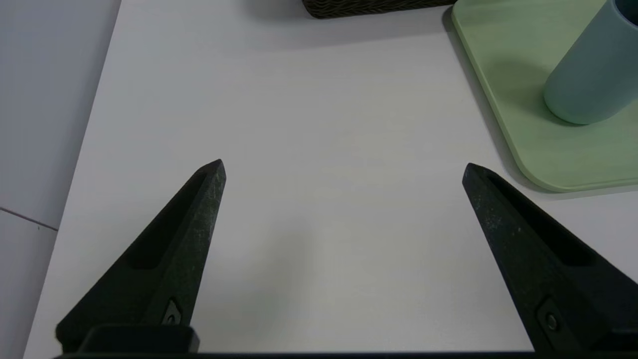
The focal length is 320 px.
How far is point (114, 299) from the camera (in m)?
0.066
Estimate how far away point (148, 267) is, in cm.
7.6
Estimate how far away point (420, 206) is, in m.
0.281
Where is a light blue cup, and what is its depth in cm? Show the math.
Pixel: (593, 75)
Opposite edges: (590, 21), (590, 123)
Apparent size = 123 - 21 = 102 px
Actual size: about 9.0 cm
Depth = focal length * actual size / apparent size = 320 * 9.0 / 102 = 28.2 cm
